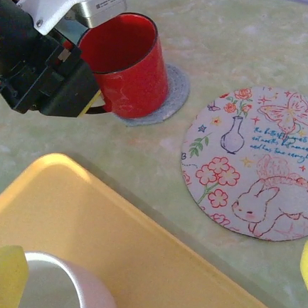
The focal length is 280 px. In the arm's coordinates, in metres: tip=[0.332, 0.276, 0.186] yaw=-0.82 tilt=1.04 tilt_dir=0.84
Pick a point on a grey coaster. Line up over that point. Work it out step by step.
Grey coaster: at (174, 94)
Where the gripper would land: (196, 303)
Gap right in the image ≈ -0.005 m
Gap up in the image ≈ 0.232 m
Image right, in the arm's axes = (cos(yaw), sin(yaw)) = (cos(-0.82), sin(-0.82)) = (0.682, -0.731)
Image up, in the arm's axes = (-sin(yaw), cos(yaw)) = (0.731, 0.682)
Move = gap right × image right + gap up × image up = -0.005 × (0.682, -0.731) + 0.232 × (0.731, 0.682) = (0.166, 0.162) m
Target = tip + move = (0.332, 0.276) + (0.166, 0.162) = (0.498, 0.438) m
Distance to move = √(0.166² + 0.162²) = 0.232 m
Lined up already (within 0.02 m)? 0.232 ≥ 0.02, so no
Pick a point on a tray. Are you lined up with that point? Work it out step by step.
Tray: at (106, 226)
Where the gripper would land: (196, 303)
Gap right in the image ≈ -0.082 m
Gap up in the image ≈ 0.070 m
Image right, in the arm's axes = (cos(yaw), sin(yaw)) = (cos(-0.82), sin(-0.82)) = (0.682, -0.731)
Image up, in the arm's axes = (-sin(yaw), cos(yaw)) = (0.731, 0.682)
Move = gap right × image right + gap up × image up = -0.082 × (0.682, -0.731) + 0.070 × (0.731, 0.682) = (-0.005, 0.108) m
Target = tip + move = (0.332, 0.276) + (-0.005, 0.108) = (0.327, 0.384) m
Distance to move = √((-0.005)² + 0.108²) = 0.108 m
Lined up (within 0.02 m)? 0.108 ≥ 0.02, so no
